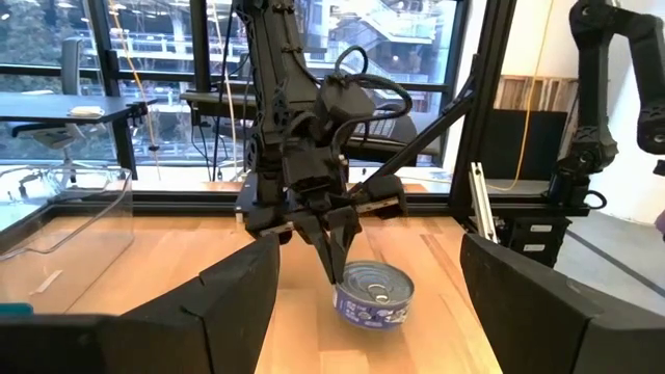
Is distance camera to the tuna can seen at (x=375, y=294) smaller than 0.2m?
No.
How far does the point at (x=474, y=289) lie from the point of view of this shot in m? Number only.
0.097
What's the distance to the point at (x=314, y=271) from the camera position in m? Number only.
0.484
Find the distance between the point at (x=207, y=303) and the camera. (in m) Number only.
0.063
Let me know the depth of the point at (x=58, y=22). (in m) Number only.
2.632
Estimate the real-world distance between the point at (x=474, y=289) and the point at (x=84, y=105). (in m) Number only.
2.316
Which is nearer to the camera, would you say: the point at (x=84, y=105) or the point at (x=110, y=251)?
point at (x=110, y=251)
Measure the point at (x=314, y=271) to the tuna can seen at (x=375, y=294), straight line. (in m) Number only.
0.143
